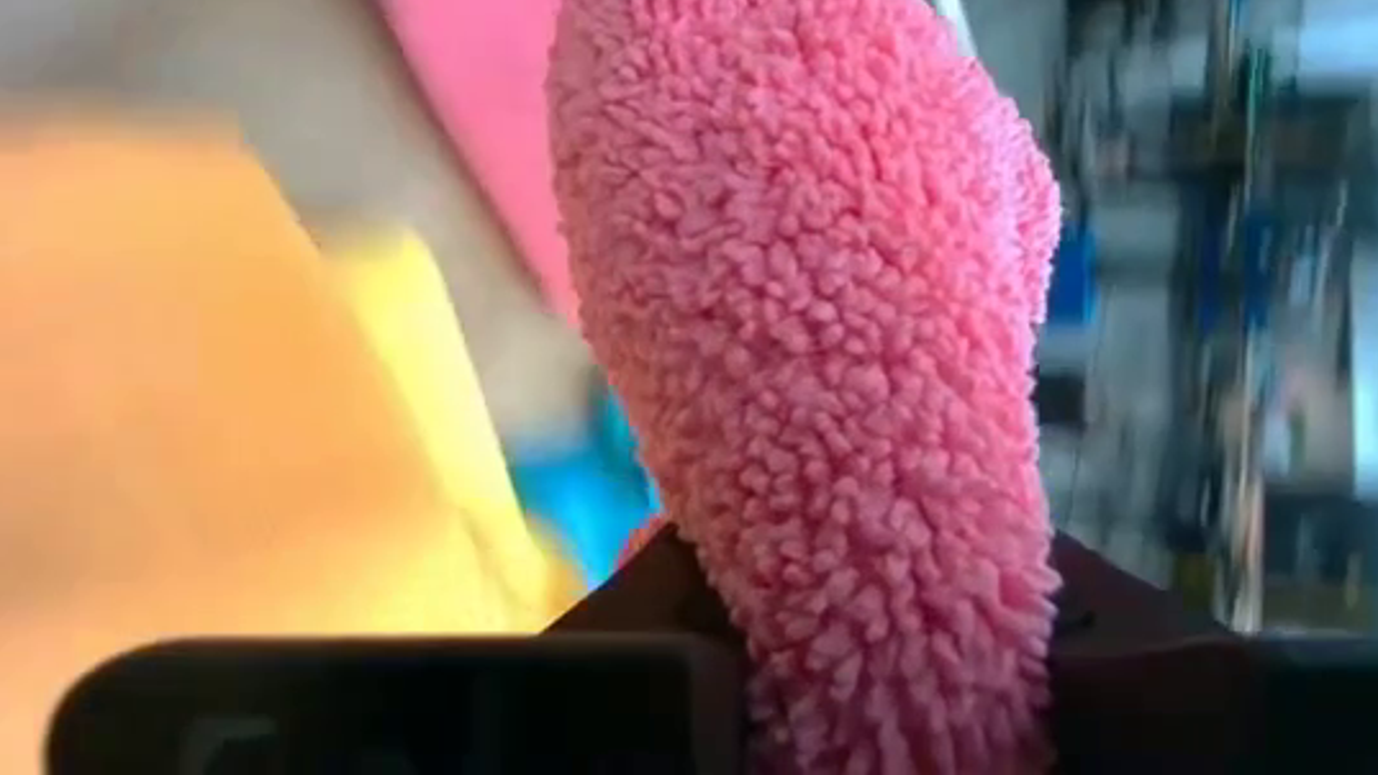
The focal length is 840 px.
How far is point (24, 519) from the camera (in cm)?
13.8
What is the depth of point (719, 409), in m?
0.071
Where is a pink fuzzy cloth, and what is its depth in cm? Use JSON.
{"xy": [809, 193], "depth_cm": 7.4}
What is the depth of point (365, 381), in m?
0.201
